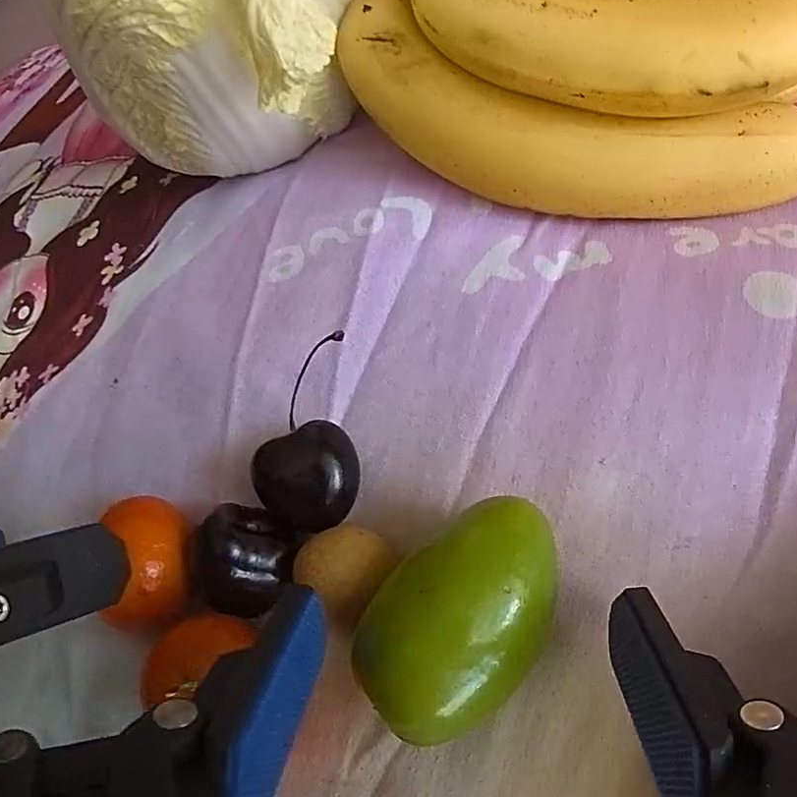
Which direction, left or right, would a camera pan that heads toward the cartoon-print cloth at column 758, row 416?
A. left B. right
B
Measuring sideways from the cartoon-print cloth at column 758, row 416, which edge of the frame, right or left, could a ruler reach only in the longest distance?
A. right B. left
B
